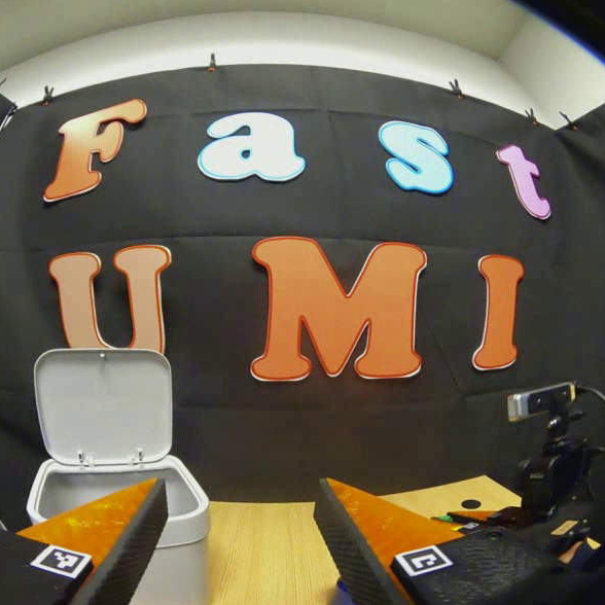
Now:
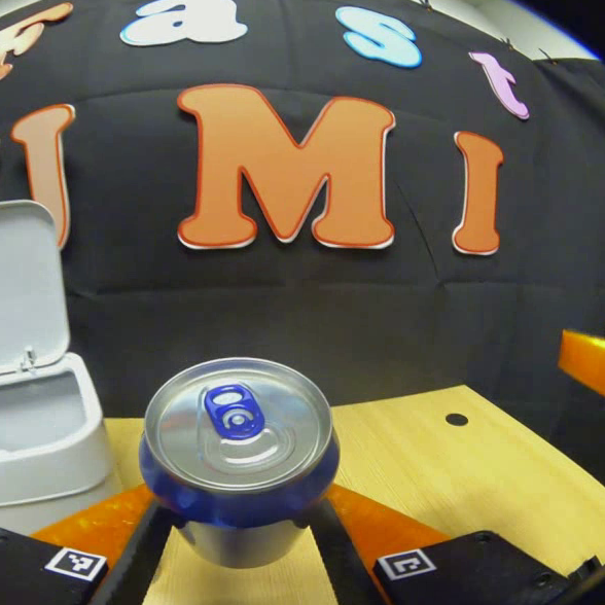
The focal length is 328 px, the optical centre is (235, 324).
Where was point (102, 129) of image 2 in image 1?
[191, 267]
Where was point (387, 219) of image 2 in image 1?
[416, 352]
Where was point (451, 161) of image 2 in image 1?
[474, 287]
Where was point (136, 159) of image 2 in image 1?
[220, 303]
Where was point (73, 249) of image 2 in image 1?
hidden
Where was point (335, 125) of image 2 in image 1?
[377, 273]
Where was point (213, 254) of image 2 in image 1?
[277, 384]
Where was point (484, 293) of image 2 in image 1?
[501, 399]
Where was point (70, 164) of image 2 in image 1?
[166, 299]
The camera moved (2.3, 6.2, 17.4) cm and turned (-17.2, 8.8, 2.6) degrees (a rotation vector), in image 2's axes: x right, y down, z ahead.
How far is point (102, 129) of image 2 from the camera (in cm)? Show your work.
In image 1: (191, 267)
Lens distortion: too large to triangulate
Estimated depth ≈ 44.1 cm
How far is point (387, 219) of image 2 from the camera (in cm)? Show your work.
In image 1: (416, 352)
Lens distortion: too large to triangulate
Estimated depth ≈ 53.3 cm
